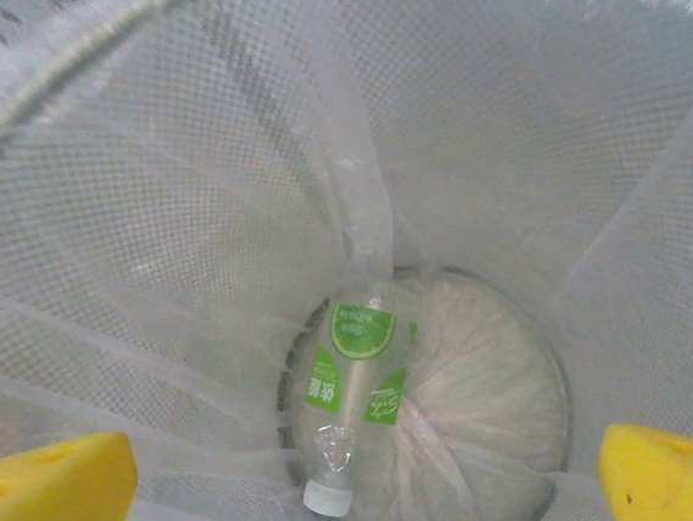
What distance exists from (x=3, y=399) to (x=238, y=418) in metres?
0.147

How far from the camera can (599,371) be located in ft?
0.855

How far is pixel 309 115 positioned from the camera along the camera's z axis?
0.179 meters

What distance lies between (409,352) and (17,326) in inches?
9.56

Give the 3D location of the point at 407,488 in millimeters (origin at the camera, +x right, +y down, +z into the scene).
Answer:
(44, 165, 333)

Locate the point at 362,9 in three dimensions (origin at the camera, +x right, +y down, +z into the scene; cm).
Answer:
(0.5, -7.6, 14.4)

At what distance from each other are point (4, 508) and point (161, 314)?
142 millimetres

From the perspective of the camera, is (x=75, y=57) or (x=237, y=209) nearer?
(x=75, y=57)

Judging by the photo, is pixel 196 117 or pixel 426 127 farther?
pixel 426 127

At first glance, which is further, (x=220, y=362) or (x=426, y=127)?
(x=220, y=362)

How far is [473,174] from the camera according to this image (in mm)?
211

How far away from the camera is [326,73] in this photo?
16.4 cm

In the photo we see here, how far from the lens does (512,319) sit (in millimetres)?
341

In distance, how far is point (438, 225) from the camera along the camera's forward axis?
266 mm

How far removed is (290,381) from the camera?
373mm

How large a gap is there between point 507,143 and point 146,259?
0.485 ft

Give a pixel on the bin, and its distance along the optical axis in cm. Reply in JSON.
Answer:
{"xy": [192, 151], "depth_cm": 16.5}

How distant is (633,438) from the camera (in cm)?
8.1
